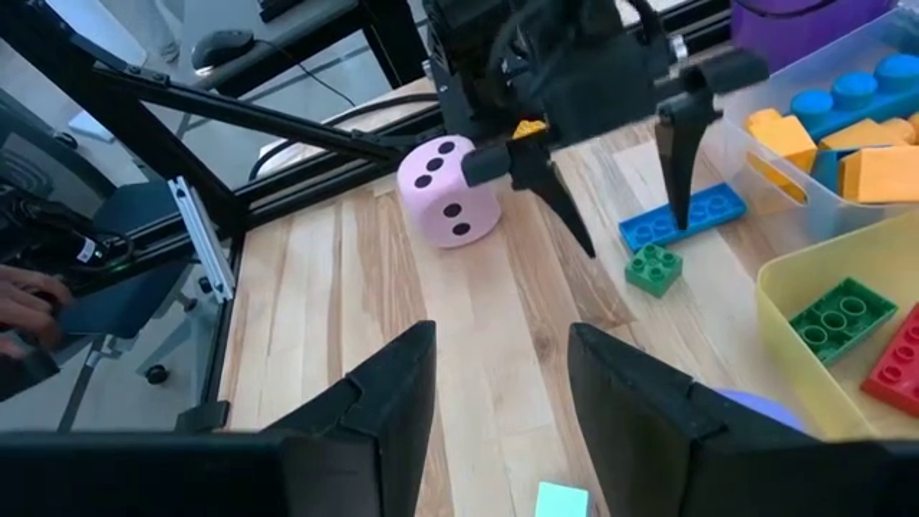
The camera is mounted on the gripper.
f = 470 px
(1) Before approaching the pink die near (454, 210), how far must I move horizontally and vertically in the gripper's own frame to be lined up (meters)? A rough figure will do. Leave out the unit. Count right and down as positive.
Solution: [-0.02, +0.05]
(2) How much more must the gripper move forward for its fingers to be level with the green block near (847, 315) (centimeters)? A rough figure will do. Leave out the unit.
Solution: 17
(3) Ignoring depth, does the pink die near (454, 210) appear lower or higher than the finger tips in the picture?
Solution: higher
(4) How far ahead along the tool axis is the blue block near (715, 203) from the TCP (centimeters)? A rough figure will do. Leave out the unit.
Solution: 29
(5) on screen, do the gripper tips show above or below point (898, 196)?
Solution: below
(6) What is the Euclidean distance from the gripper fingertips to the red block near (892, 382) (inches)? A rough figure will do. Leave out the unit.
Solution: 12
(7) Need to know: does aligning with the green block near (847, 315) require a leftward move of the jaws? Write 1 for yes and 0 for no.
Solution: 0
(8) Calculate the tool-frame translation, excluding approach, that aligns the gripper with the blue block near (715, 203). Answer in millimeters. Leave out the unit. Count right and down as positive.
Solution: [+202, +36]
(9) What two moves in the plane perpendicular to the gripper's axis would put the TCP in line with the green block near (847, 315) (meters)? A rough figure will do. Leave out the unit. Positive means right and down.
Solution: [+0.24, +0.08]
